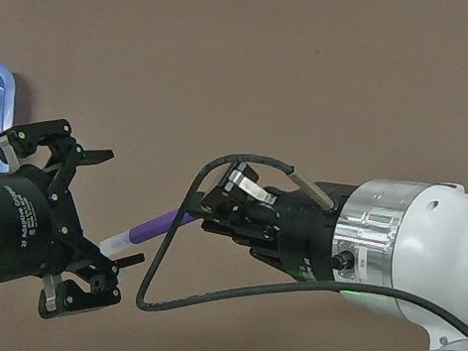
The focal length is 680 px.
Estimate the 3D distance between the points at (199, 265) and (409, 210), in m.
0.507
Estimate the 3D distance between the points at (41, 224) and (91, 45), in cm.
49.8
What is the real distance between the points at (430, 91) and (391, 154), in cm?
9.9
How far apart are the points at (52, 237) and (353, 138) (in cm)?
48.9
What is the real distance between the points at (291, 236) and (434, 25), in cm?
55.2
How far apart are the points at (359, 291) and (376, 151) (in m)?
0.481
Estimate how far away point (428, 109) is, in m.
0.897
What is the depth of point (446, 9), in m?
0.925
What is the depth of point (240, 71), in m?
0.900
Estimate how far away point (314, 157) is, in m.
0.888
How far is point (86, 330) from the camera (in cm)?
85.0
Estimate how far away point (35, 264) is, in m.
0.473
